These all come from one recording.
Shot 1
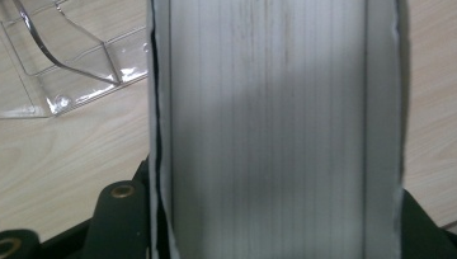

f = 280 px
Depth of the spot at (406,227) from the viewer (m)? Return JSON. {"result_m": 0.065}
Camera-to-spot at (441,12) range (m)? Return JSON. {"result_m": 0.288}
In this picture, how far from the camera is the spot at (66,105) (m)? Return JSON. {"result_m": 0.264}
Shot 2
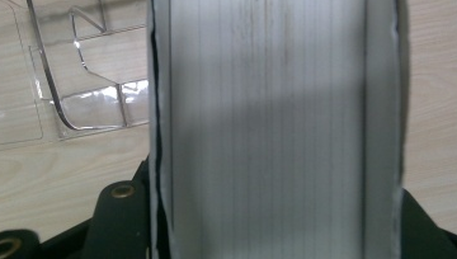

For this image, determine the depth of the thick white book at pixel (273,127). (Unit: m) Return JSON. {"result_m": 0.063}
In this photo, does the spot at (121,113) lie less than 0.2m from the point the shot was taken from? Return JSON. {"result": false}
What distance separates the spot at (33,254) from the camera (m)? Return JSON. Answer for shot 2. {"result_m": 0.055}
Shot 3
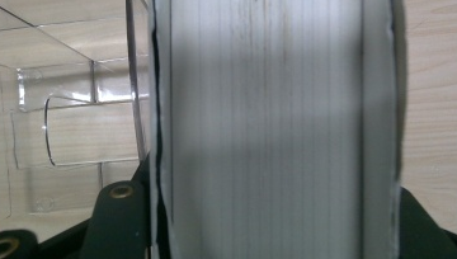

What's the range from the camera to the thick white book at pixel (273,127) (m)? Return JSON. {"result_m": 0.063}
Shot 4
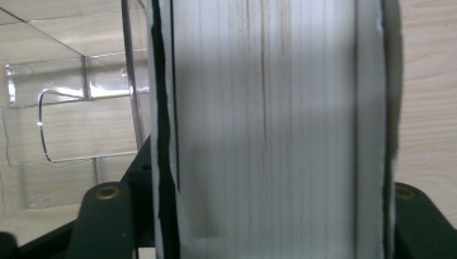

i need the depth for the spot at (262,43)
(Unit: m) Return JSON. {"result_m": 0.062}
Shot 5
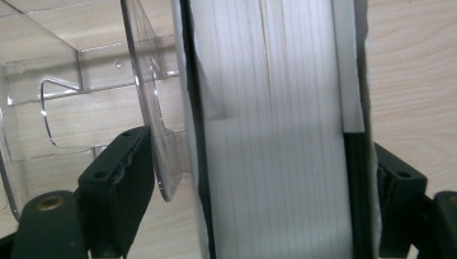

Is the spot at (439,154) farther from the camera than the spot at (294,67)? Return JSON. {"result": true}
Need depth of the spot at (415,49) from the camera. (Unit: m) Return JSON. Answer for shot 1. {"result_m": 0.290}
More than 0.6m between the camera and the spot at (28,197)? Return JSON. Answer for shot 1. {"result": false}
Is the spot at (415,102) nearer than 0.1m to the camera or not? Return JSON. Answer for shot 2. {"result": false}
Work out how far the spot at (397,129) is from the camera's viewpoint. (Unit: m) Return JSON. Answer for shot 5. {"result_m": 0.295}
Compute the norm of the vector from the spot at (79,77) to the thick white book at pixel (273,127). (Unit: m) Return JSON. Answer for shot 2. {"result_m": 0.277}
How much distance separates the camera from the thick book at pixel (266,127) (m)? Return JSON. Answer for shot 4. {"result_m": 0.063}
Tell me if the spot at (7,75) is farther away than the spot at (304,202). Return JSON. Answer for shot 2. {"result": true}
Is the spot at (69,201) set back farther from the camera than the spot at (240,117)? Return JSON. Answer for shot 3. {"result": true}
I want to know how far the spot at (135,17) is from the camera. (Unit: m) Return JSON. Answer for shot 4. {"result_m": 0.133}
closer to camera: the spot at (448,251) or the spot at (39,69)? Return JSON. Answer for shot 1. {"result": "spot at (448,251)"}
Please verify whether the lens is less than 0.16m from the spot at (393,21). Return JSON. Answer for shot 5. {"result": false}
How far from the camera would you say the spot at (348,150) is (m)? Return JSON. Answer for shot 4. {"result_m": 0.064}
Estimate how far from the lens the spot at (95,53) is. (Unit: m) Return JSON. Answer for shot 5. {"result_m": 0.261}
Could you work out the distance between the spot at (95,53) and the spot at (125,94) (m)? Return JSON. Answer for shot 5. {"result_m": 0.049}
